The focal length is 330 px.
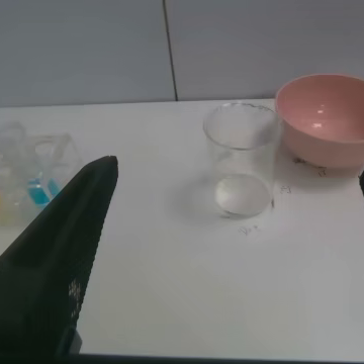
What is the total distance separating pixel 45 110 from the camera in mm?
574

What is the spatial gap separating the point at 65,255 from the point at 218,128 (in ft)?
0.937

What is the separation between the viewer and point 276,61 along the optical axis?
489mm

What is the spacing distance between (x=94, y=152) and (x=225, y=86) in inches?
9.03

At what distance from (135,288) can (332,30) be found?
1.410 ft

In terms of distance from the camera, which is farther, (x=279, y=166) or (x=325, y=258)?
(x=279, y=166)

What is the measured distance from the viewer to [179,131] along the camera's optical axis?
1.623 ft

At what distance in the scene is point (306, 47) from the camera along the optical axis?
1.544 ft

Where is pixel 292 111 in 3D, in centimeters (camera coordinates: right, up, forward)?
(15.3, 9.7, 44.2)

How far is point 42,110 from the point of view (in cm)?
57.5

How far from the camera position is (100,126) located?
20.72 inches

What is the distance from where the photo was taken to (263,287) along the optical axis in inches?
12.31

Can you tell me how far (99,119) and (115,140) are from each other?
66mm

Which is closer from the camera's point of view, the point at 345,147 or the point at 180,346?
the point at 180,346

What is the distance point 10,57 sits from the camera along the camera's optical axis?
1.733 ft

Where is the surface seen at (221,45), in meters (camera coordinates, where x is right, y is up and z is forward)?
(0.059, 0.200, 0.481)

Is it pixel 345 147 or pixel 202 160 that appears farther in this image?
pixel 202 160
